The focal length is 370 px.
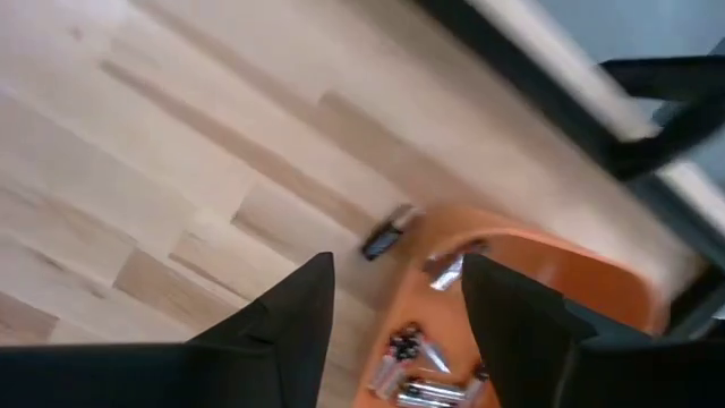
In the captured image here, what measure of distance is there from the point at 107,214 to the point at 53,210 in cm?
3.3

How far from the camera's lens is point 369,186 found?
25.5cm

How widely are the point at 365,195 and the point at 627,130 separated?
178 millimetres

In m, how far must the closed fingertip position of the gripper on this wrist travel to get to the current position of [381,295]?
0.181

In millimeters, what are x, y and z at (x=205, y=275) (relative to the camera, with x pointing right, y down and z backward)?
(-119, 52, -266)

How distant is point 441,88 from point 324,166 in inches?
3.59

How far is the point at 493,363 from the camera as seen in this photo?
0.284 feet

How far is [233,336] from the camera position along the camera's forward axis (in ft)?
0.195

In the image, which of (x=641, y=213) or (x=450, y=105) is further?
(x=641, y=213)

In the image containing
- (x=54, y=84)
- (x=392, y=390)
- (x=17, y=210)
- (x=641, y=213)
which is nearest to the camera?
(x=54, y=84)

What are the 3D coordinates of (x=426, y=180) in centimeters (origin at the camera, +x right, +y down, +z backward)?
(3.9, -1.6, -25.7)

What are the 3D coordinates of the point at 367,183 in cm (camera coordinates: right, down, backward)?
(-0.2, -1.5, -25.4)

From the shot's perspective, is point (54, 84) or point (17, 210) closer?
point (54, 84)

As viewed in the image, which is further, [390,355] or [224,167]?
[390,355]

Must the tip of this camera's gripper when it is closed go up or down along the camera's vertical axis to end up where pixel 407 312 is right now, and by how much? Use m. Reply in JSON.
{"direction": "down", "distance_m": 0.066}

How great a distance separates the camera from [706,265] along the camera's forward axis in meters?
0.297

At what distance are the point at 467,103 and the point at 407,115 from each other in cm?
4.0

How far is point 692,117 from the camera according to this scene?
0.713 feet

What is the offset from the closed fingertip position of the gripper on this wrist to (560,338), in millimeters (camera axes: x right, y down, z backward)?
(22, 4, 47)

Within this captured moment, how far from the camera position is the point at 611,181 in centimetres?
26.7

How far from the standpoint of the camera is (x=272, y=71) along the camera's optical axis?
0.227m

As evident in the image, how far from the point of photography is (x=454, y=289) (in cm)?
28.5

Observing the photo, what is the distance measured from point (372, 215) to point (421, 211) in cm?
3.6

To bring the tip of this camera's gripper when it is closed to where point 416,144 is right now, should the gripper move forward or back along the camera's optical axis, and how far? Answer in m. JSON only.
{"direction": "forward", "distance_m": 0.139}

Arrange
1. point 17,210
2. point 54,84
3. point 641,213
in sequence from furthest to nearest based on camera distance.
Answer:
point 641,213, point 17,210, point 54,84

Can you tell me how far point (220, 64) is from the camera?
22.3cm

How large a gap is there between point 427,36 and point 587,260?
0.186 m
